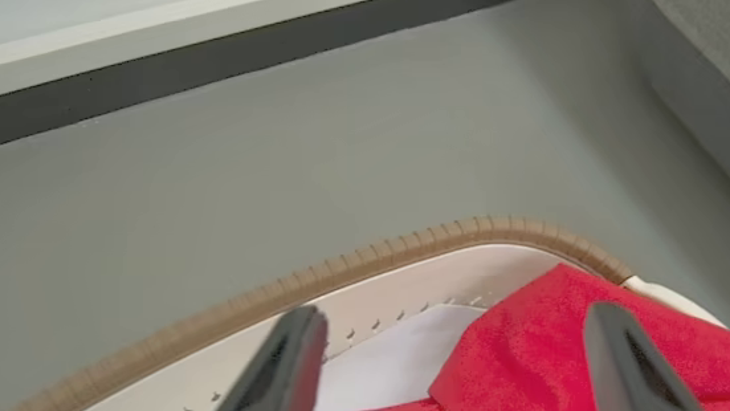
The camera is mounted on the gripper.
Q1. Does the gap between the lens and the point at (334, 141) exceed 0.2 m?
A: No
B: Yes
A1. B

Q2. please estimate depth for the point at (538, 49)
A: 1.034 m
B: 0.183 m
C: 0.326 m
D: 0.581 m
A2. D

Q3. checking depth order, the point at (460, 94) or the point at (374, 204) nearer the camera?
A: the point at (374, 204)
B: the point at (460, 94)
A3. A

